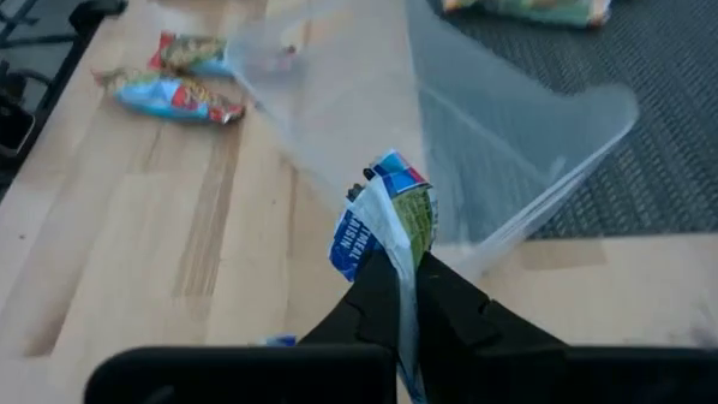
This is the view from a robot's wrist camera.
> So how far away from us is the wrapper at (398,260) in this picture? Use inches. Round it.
About 4 inches.
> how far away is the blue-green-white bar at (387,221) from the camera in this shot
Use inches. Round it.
Close to 4 inches.
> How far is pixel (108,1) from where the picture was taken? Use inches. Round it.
17 inches from the camera.
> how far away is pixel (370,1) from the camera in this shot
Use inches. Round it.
That's 15 inches.
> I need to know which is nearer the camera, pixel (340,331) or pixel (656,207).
It's pixel (340,331).
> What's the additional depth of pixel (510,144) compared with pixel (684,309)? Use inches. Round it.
Something like 3 inches.
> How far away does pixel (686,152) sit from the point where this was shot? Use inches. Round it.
It's 10 inches away.
